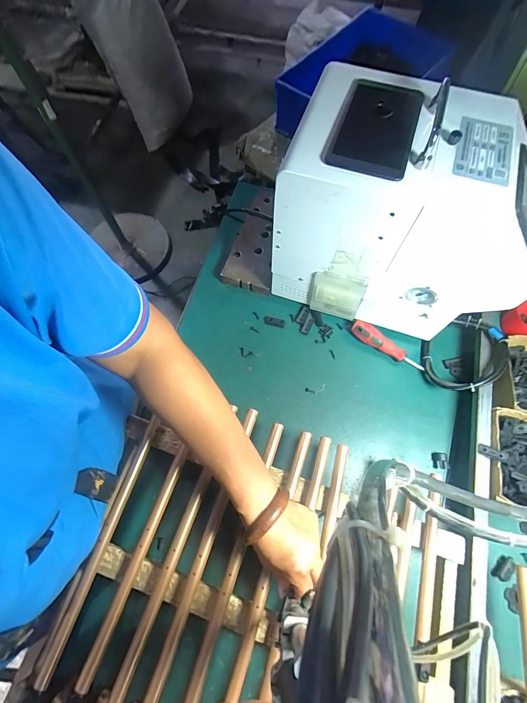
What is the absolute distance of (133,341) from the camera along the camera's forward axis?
312 mm

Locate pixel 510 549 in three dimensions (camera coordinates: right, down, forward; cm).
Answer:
(36.1, 28.9, 48.2)

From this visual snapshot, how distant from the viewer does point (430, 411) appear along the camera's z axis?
55.5 centimetres

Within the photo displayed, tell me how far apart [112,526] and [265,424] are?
25.6cm

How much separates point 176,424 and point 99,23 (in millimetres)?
2290

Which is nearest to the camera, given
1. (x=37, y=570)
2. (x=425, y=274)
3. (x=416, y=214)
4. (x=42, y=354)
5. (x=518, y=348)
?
(x=42, y=354)

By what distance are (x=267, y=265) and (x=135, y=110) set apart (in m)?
2.281

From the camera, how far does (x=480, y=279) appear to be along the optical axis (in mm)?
441

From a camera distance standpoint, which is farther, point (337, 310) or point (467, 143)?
point (337, 310)

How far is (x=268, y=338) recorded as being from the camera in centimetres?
61.4

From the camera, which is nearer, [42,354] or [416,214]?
[42,354]

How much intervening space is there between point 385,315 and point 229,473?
375mm

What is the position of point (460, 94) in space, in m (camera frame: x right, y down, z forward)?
(0.247, -0.323, 0.415)

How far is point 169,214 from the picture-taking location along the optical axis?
77.11 inches

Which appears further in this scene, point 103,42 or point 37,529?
point 103,42

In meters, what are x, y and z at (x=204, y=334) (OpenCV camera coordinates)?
(-0.110, -0.031, 0.614)

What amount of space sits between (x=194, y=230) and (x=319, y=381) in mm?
1568

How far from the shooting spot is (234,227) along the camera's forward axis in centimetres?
73.0

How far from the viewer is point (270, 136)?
3.836 feet

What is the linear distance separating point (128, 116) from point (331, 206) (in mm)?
2576

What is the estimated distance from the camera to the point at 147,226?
1.835 m

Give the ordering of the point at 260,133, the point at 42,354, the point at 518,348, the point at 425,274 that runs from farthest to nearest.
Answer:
the point at 260,133, the point at 518,348, the point at 425,274, the point at 42,354

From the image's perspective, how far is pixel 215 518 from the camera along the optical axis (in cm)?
43.8
